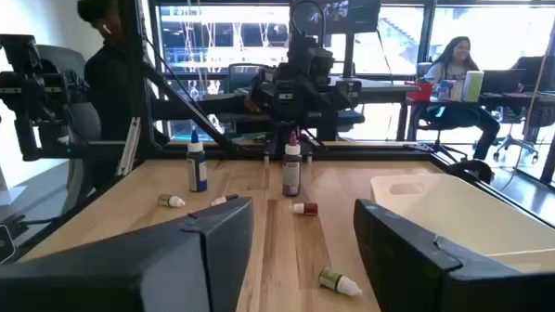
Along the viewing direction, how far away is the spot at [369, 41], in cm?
306.0 cm

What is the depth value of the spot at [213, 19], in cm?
295.7 cm

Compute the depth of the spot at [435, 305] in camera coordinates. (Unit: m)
0.060 m

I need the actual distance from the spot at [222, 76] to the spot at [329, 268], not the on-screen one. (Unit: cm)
296.8 cm

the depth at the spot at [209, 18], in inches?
116.3 in

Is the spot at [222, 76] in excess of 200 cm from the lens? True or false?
true

